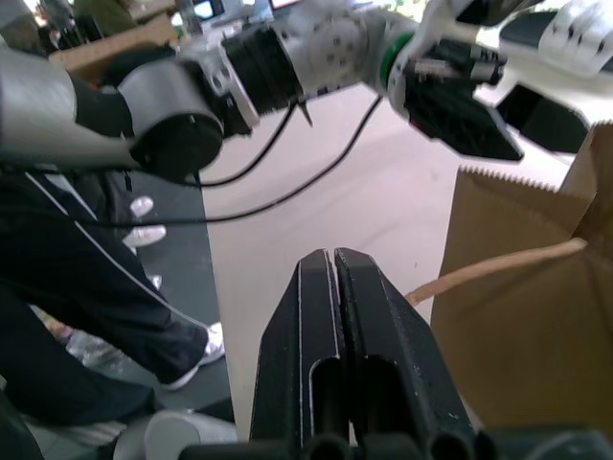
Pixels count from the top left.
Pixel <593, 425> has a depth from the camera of 5.7 inches.
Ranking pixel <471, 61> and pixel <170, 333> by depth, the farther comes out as pixel <170, 333>.
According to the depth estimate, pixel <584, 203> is 5.4 inches from the camera.
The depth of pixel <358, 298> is 2.8 inches.
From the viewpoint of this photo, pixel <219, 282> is 14.1 inches away.
